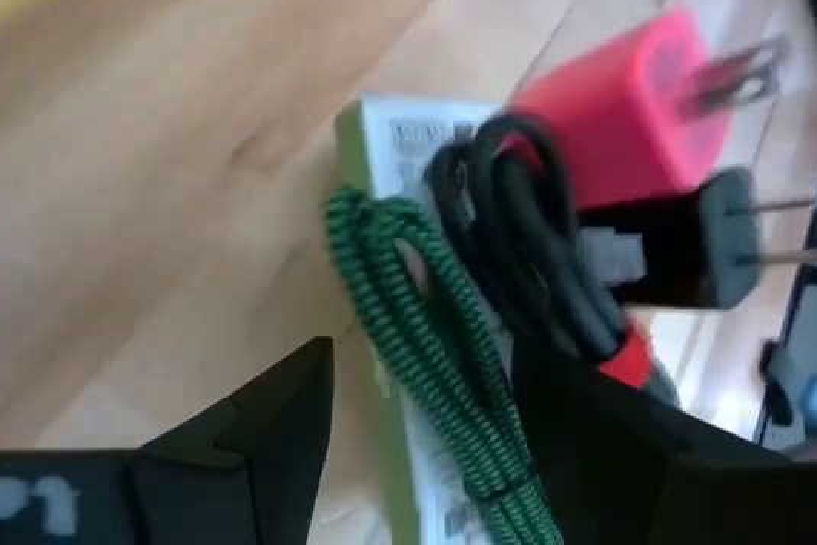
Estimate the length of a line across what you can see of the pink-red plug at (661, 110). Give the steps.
Actual size ~ 3.7 cm
Opposite edges: (624, 36), (699, 185)
Apparent size = sqrt((699 - 624)**2 + (185 - 36)**2) = 167 px
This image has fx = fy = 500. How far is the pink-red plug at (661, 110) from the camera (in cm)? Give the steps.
Distance from the camera = focal length * actual size / apparent size = 500 * 3.7 / 167 = 11.1 cm
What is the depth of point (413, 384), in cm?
10.7
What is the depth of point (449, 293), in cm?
10.7
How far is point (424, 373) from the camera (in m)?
0.106
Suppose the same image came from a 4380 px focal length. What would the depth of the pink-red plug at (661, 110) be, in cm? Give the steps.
Distance from the camera = focal length * actual size / apparent size = 4380 * 3.7 / 167 = 97.0 cm
